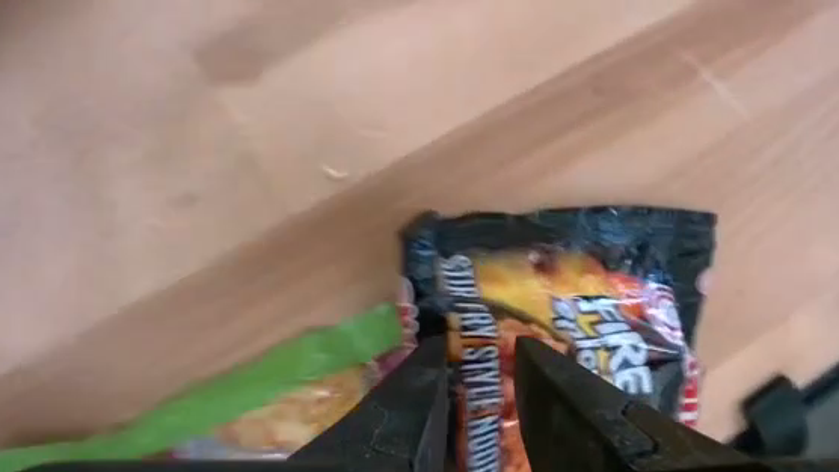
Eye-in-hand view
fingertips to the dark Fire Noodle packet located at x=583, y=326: 4.1 cm.
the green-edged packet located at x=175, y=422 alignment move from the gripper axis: Left 8.3 cm / down 3.0 cm.
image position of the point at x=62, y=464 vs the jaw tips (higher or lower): Lower.
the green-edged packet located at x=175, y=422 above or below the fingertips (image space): Below.
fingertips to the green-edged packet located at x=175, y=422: 9.0 cm.
